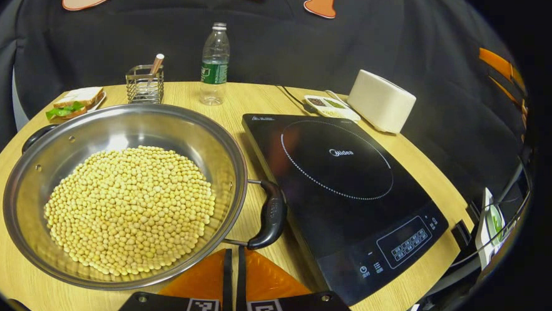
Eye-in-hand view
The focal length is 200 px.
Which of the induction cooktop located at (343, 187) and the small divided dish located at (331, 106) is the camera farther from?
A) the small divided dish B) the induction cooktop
A
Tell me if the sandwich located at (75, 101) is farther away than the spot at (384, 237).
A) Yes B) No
A
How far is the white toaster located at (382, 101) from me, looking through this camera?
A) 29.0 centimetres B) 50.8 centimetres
B
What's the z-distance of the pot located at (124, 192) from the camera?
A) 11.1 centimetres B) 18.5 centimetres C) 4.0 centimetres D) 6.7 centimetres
B
